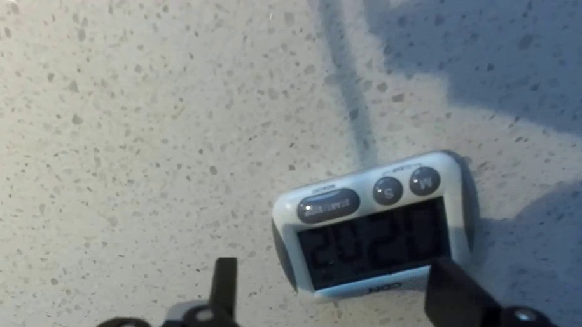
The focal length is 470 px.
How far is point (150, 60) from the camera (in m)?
0.190
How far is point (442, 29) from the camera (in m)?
0.179
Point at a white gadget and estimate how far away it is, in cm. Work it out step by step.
Position in the image: (289, 220)
Edges: (278, 257), (472, 205)
Apparent span = √((472 - 278)² + (257 - 205)²) = 201 px
Actual span ≈ 8.8 cm
Distance = focal length × actual span / apparent span = 470 × 8.8 / 201 = 20.6 cm
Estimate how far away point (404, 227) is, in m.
0.204
